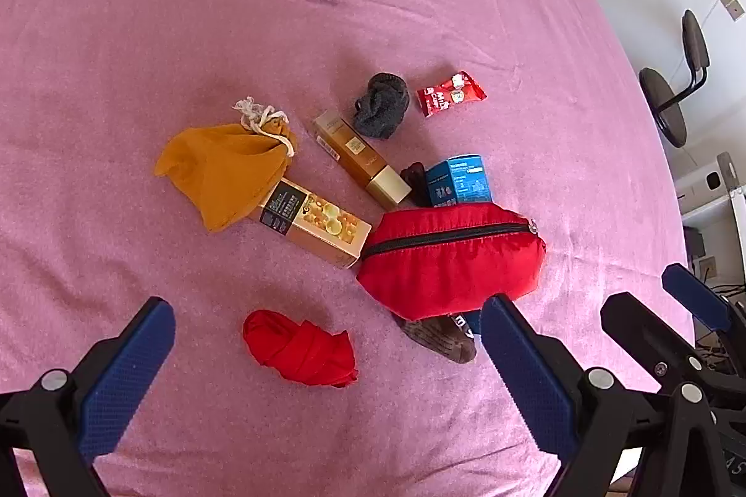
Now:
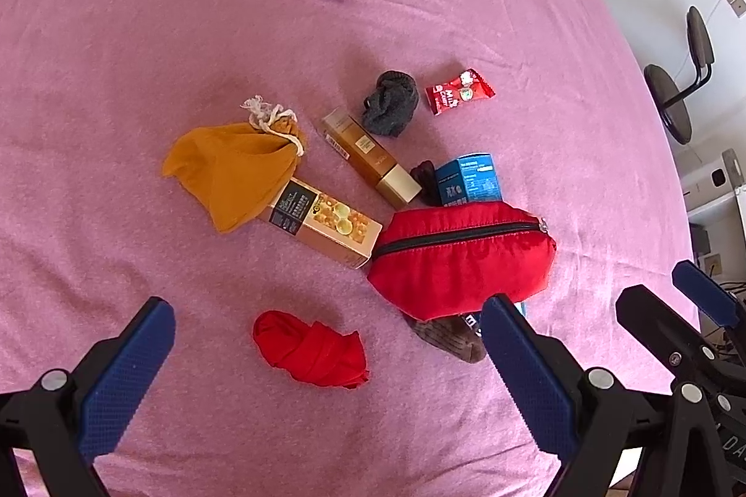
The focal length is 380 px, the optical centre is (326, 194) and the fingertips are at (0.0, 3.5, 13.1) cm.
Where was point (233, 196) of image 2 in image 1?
[224, 196]
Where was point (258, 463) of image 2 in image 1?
[248, 461]
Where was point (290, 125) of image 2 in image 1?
[281, 126]
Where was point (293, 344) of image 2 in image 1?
[282, 343]
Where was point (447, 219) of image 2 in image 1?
[436, 220]
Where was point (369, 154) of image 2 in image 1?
[360, 155]
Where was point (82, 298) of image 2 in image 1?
[75, 295]
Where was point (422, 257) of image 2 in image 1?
[411, 257]
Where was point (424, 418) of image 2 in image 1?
[414, 417]
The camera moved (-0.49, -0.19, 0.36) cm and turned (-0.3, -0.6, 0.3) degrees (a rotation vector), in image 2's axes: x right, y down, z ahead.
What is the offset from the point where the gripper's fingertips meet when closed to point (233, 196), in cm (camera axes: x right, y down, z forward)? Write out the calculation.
Match in image 1: (224, 196)
Lens distortion: small
Without the rotation = (224, 196) rotated by (0.3, 0.6, -0.3) degrees = (228, 195)
Disparity in x = 228 - 233 = -5 px, too small to triangulate
Estimated depth ≈ 26.9 cm
Right of the camera ≈ -6.8 cm
Down from the camera ≈ 0.2 cm
From the fingertips = (right, down, depth) - fingertips = (-6.8, 0.2, 26.9) - (0.0, 3.5, 13.1) = (-6.8, -3.3, 13.8) cm
Would closing now pinch that exact spot? no
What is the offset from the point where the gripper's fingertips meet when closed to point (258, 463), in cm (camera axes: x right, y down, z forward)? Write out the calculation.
Match in image 1: (248, 461)
Lens distortion: too large to triangulate
Estimated depth ≈ 25.6 cm
Right of the camera ≈ -5.8 cm
Down from the camera ≈ 22.6 cm
From the fingertips = (right, down, depth) - fingertips = (-5.8, 22.6, 25.6) - (0.0, 3.5, 13.1) = (-5.8, 19.1, 12.5) cm
Would closing now pinch that exact spot? no
